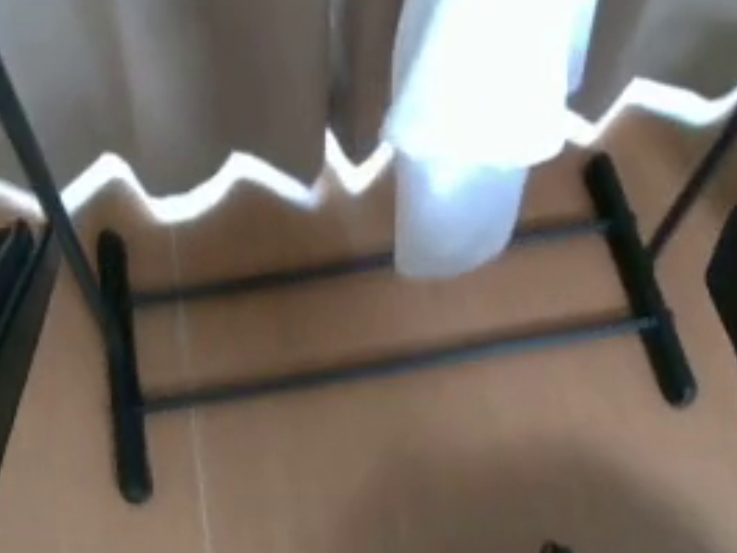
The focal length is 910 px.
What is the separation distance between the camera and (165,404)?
4.081 ft

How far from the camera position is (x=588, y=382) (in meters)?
1.296

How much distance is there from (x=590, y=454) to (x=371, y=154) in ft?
1.767

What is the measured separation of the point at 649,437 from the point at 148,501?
2.241 feet

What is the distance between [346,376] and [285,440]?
12.4 cm

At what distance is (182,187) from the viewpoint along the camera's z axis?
54.45 inches

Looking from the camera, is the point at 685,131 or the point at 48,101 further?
the point at 685,131

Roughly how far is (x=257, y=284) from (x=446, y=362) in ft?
0.978

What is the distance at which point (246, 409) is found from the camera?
1254 millimetres

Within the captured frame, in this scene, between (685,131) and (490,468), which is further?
(685,131)

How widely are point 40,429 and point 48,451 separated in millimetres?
36

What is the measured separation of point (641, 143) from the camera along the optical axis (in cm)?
150.2

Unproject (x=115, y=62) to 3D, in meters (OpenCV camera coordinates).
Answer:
(-0.317, -0.267, 1.116)

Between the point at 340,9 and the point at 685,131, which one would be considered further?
the point at 685,131

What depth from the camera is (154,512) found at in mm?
1176

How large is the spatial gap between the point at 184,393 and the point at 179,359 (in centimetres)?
5.3

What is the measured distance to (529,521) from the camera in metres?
1.196

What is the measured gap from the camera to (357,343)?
4.282ft

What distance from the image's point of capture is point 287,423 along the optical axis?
1.247m

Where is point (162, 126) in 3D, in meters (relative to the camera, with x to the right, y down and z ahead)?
(-0.285, -0.207, 1.235)

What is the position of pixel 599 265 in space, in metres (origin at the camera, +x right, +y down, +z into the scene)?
(0.343, -0.016, 1.384)
